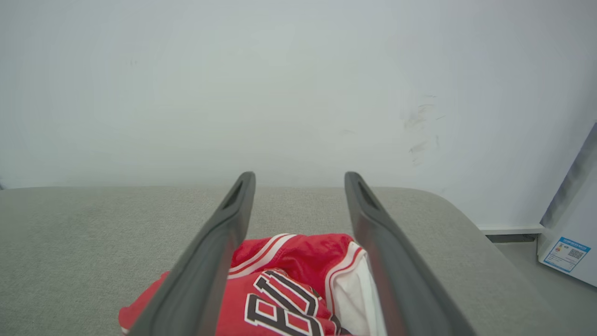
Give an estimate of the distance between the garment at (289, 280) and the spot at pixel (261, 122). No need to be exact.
469 millimetres
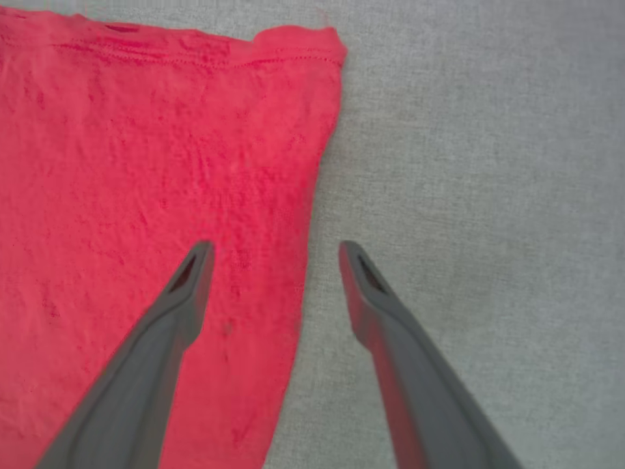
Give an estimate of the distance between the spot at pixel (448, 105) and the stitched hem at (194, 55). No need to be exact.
148 millimetres
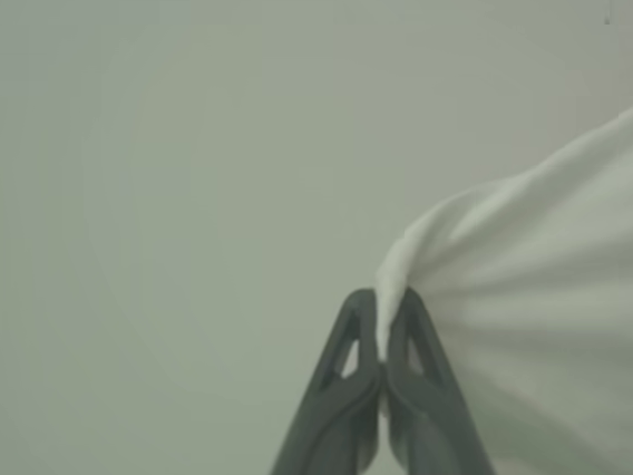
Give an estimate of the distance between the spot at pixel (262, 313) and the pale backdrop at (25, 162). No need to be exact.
185 millimetres
